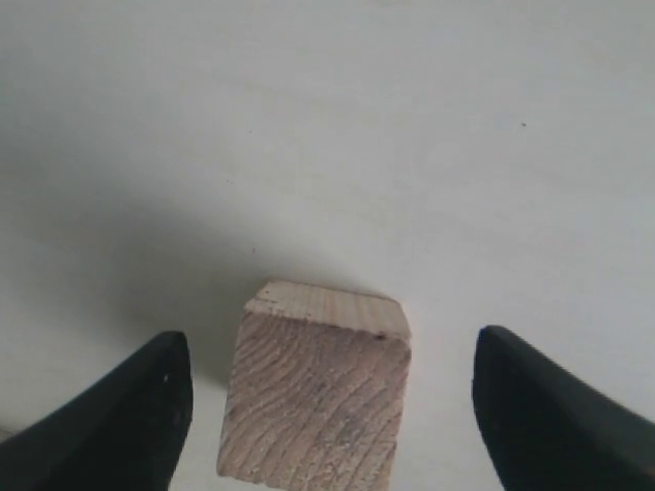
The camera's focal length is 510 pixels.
**Which one is farther, camera-wise: the surface at 252,144 or the surface at 408,358?**
Farther: the surface at 252,144

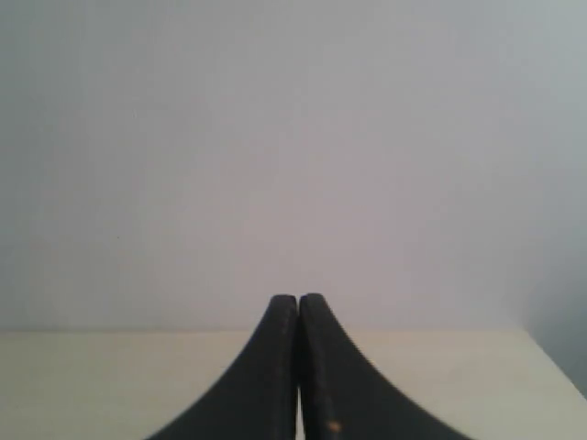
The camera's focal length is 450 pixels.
**Which one is farther, camera-wise: the surface at 294,113 or the surface at 242,329?**
Farther: the surface at 242,329

